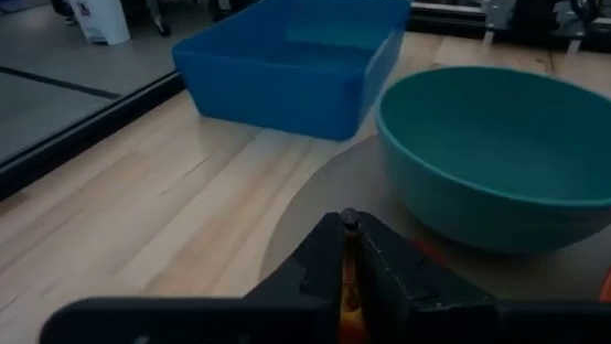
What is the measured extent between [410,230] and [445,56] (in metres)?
0.327

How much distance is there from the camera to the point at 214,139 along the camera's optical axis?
0.321m

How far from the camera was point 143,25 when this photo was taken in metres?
3.611

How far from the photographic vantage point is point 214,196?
10.27 inches

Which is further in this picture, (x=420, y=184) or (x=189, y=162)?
(x=189, y=162)

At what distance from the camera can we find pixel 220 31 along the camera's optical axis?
0.387 meters

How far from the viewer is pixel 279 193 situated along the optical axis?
0.261 m

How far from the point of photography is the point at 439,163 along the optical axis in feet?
0.851

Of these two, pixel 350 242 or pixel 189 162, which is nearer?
pixel 350 242

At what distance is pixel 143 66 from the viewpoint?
278.7 cm

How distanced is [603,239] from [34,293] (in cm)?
33.9

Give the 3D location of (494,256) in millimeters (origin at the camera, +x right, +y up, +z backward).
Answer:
(114, -51, -209)

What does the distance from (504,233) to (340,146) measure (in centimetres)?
16.5

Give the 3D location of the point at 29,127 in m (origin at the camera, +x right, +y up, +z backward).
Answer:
(-1.591, 0.258, -2.105)

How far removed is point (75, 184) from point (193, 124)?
0.110 metres

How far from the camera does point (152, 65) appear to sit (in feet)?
9.219

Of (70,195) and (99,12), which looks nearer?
(70,195)
